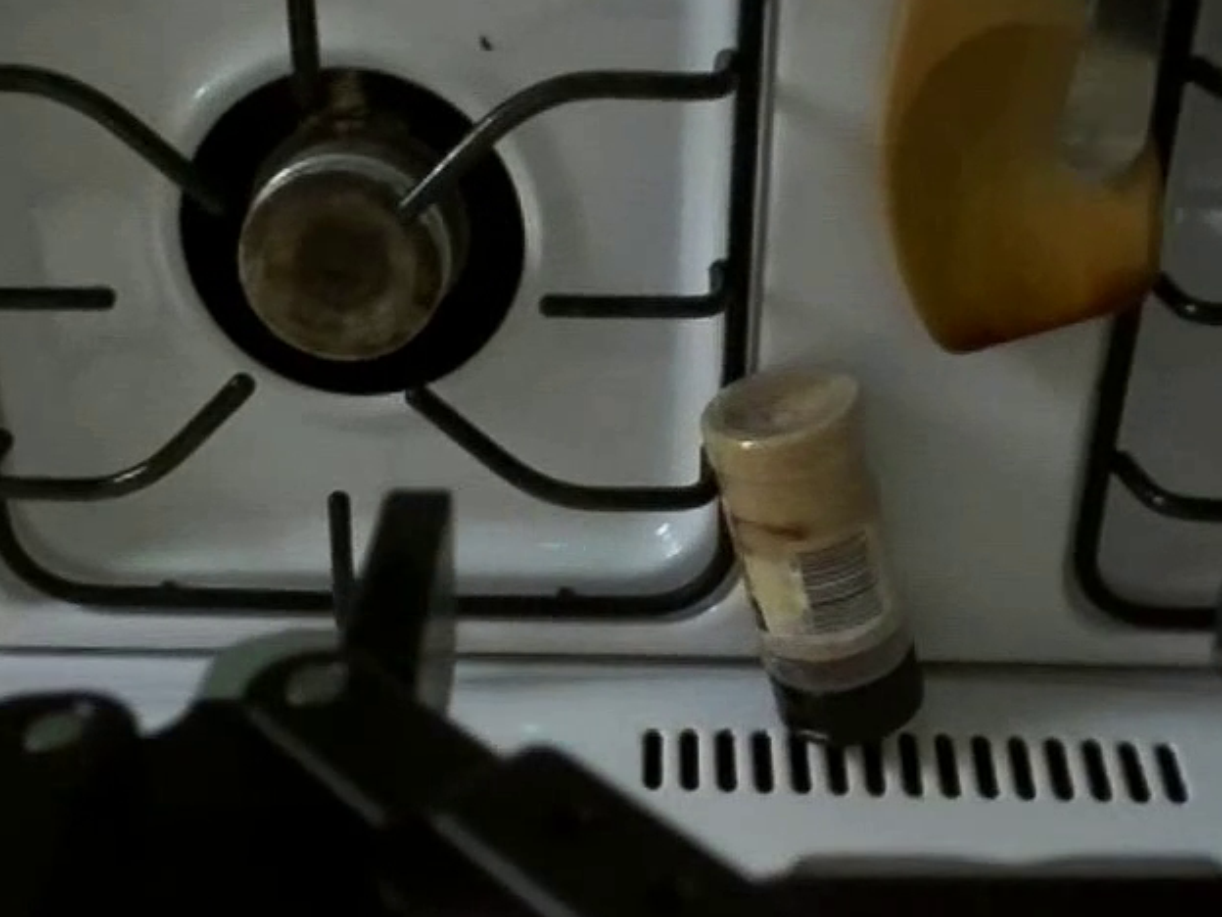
Query: Check the length of the bottle. Tell me briefly.
Result: Somewhere around 0.109 metres.
Query: how wide would u say the bottle is
Tell me briefly.
Result: 0.038 metres, roughly.
Query: I'm wondering how far the bottle at [782, 445] is from the wooden spoon at [1017, 236]. Tell me briefly.
Result: Roughly 0.084 metres.
